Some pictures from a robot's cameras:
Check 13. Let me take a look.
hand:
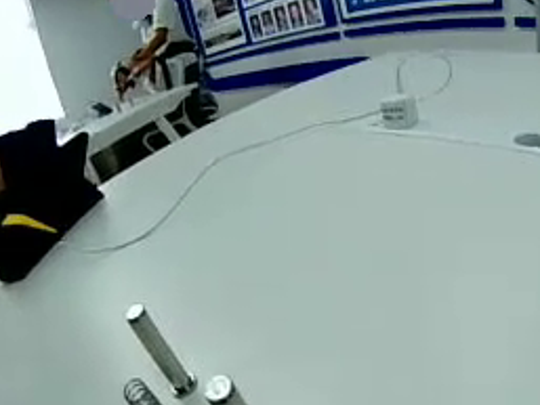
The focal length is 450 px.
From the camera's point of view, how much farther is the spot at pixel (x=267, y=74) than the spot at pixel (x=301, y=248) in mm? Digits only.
3559
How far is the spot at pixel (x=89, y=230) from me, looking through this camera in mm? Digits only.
612
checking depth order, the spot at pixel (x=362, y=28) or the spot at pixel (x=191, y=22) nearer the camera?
spot at pixel (x=362, y=28)
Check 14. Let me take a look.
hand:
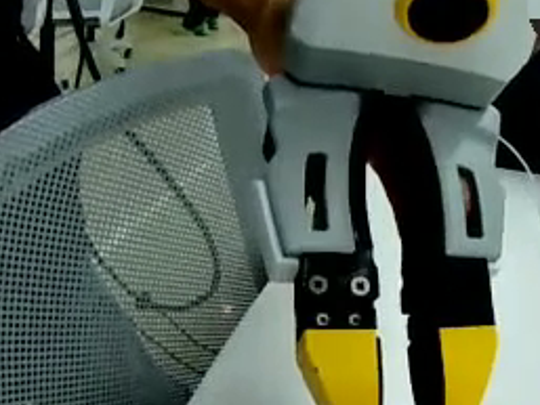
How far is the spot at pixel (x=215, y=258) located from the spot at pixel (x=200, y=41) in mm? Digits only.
3120
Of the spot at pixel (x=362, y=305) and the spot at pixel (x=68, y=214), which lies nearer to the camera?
spot at pixel (x=362, y=305)
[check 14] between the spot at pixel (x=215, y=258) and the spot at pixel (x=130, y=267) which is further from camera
spot at pixel (x=215, y=258)
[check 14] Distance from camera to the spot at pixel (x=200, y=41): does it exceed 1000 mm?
yes
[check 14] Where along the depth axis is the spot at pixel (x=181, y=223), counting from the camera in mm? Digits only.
307
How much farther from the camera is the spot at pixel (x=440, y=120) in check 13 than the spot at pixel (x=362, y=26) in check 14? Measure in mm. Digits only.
393
